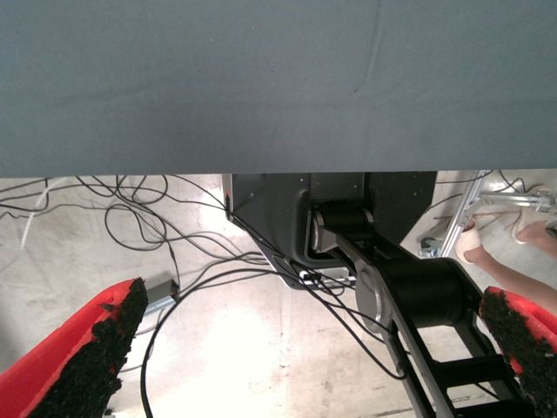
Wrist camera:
Along the camera's viewing axis, the point at <251, 205> is 98 centimeters out.
The z-distance from the camera to the point at <498, 326> is 9 centimeters.
From the lens, the point at <330, 156> is about 28 centimeters away.
The distance between the lens and the point at <215, 343> is 173 centimeters.
From the lens, the point at <409, 370> is about 50 centimeters away.
Seen from the camera, the point at <517, 31> lies at a depth of 26 centimeters.
The distance between the lens and the point at <343, 380> is 208 centimeters.
From the point at <409, 370> to the point at <330, 156> it is 38 centimeters.
